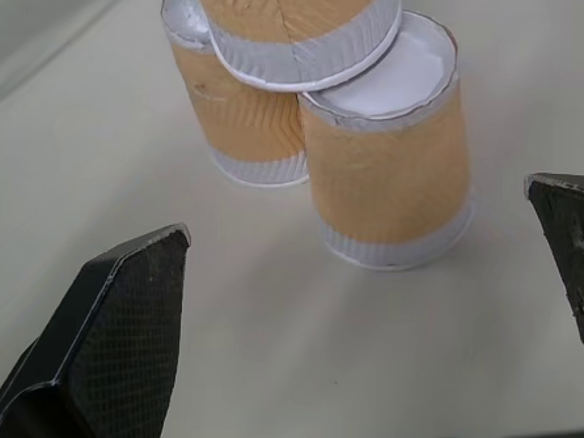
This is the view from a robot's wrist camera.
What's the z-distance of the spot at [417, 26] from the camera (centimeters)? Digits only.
17.0
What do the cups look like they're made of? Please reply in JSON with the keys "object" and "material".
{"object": "cups", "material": "paper or cardboard"}
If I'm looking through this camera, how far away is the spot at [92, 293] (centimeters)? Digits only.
7.3
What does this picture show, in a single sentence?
It shows a small stack of tan and white cups on a pale surface, seen from between the black fingers of a gripper.
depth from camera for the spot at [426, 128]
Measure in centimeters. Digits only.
16.1
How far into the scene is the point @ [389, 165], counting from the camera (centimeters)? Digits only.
16.9
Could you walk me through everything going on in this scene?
Three upside-down paper cups, each with a tan band around a white body, are stacked on a pale, smooth surface, with one resting on top of the other two. The top cup is partly cut off by the upper edge of the photo. Two dark gripper fingers reach in from the left and right sides.
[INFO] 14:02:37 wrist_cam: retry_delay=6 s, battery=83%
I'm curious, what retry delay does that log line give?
The log line gives a retry delay of 6 s.
